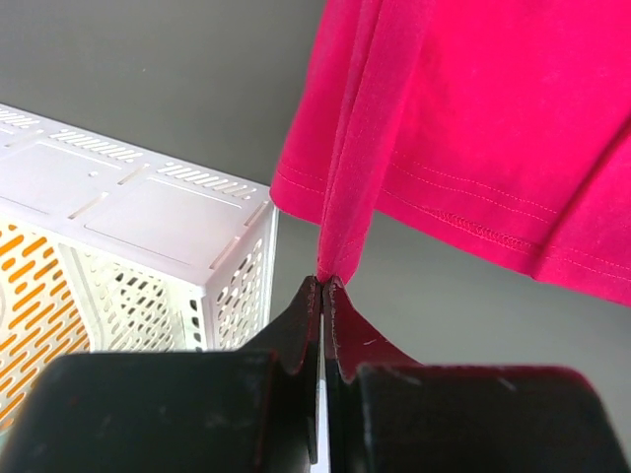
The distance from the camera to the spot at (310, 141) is 0.196 metres.
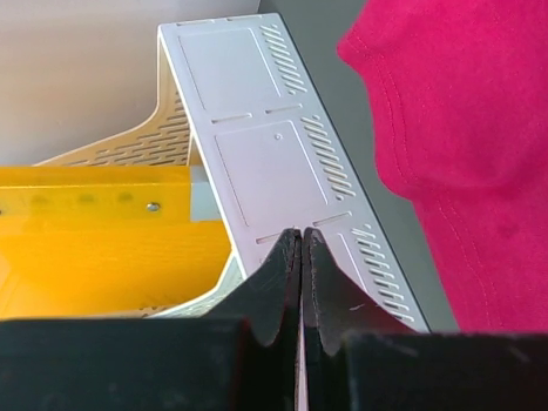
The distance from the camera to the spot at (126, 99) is 0.409 metres.
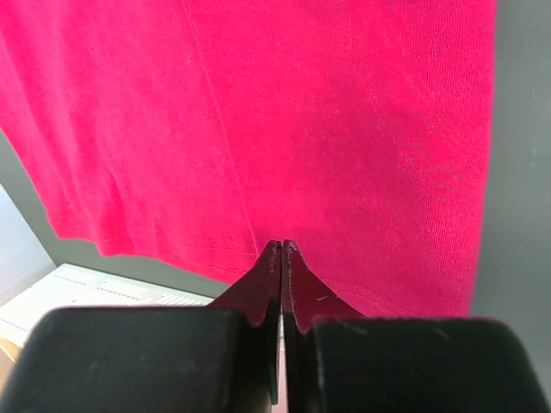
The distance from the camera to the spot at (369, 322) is 0.033 metres.
